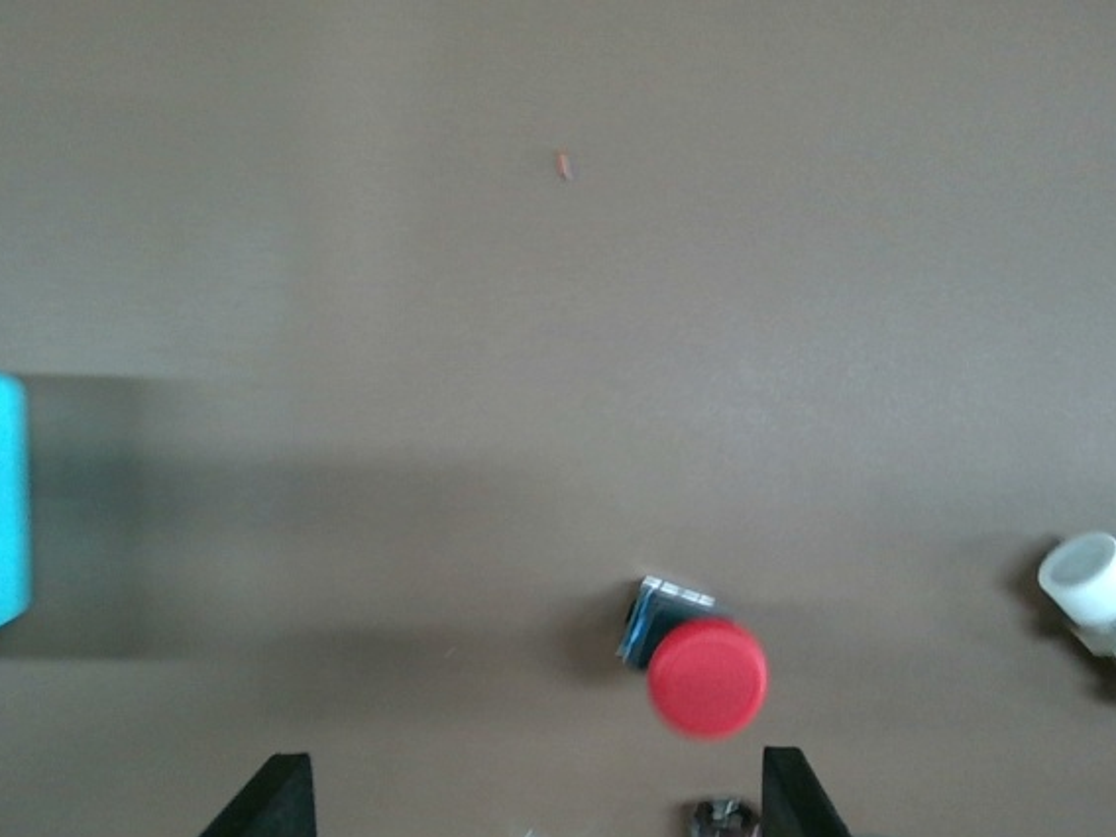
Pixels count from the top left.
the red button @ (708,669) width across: 0.037 meters
